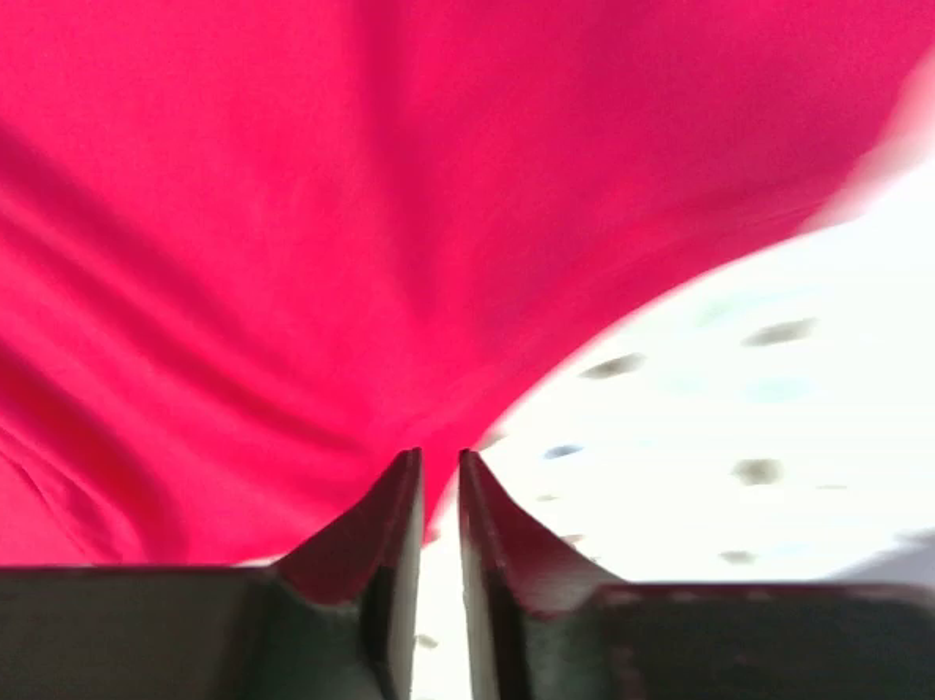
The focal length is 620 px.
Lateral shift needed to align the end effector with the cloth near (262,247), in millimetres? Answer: 49 mm left
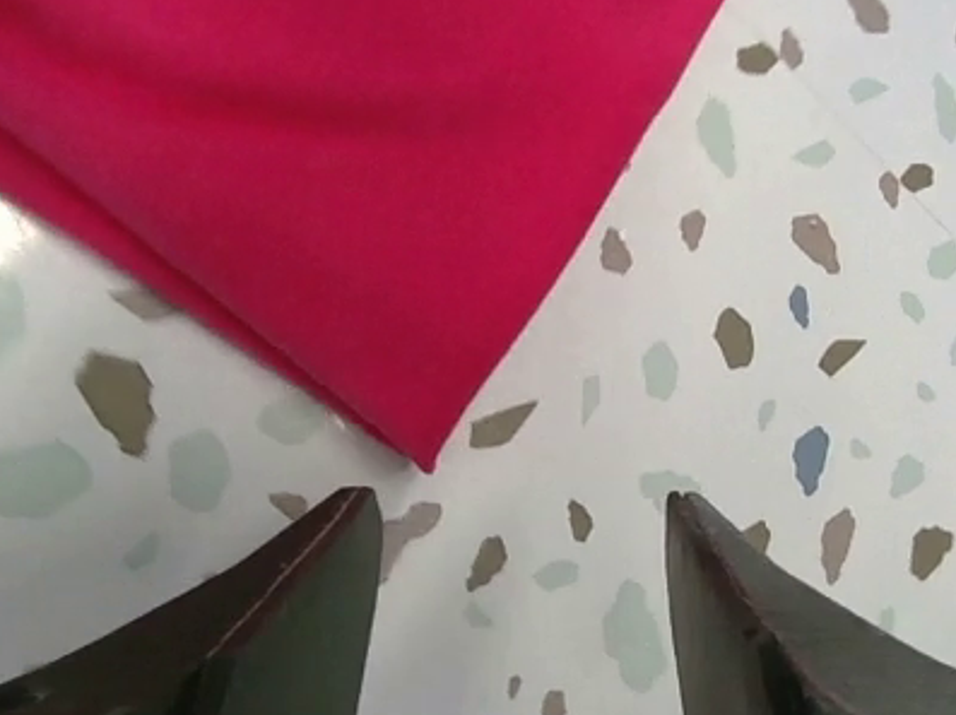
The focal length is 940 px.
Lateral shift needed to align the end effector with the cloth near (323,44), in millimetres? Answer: 40 mm left
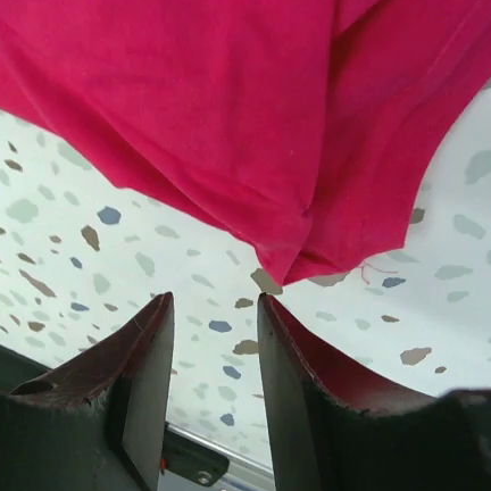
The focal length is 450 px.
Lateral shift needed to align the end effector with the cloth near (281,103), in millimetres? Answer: 24 mm right
